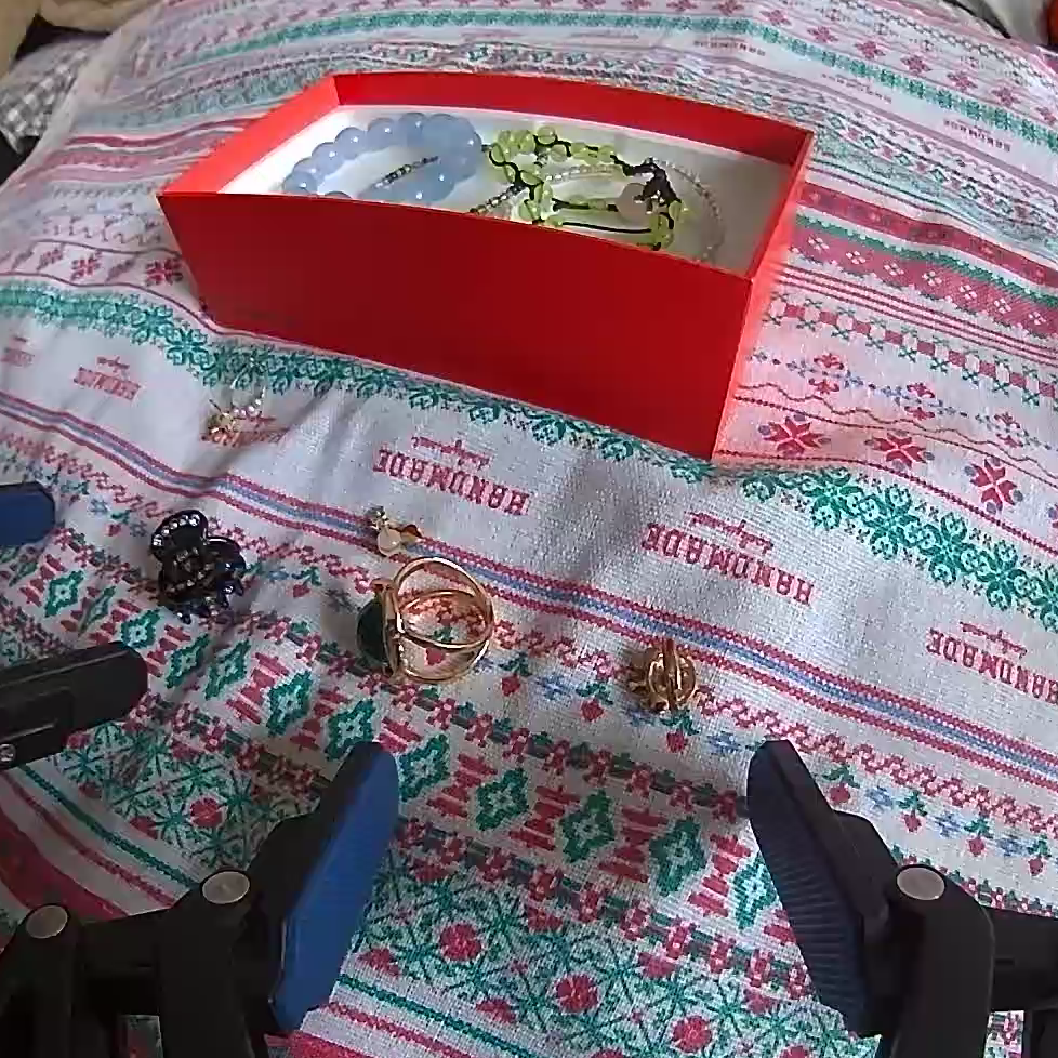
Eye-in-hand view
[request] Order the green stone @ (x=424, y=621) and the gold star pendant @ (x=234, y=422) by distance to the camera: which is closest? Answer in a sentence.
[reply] Measured from the camera, the closer of the green stone @ (x=424, y=621) and the gold star pendant @ (x=234, y=422) is the green stone.
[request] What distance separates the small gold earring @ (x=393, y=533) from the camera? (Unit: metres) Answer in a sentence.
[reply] The z-distance from the camera to the small gold earring @ (x=393, y=533) is 0.156 metres.
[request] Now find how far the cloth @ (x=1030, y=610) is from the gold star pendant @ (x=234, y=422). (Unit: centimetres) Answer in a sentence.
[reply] distance from the gold star pendant @ (x=234, y=422) to the cloth @ (x=1030, y=610) is roughly 22.9 centimetres
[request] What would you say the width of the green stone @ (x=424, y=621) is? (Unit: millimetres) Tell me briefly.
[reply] In reality, the green stone @ (x=424, y=621) is 28 millimetres wide.
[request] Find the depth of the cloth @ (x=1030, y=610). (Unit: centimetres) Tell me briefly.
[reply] The cloth @ (x=1030, y=610) is at a depth of 14.0 centimetres.
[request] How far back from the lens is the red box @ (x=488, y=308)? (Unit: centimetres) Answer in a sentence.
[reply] The estimated depth of the red box @ (x=488, y=308) from the camera is 14.9 centimetres.
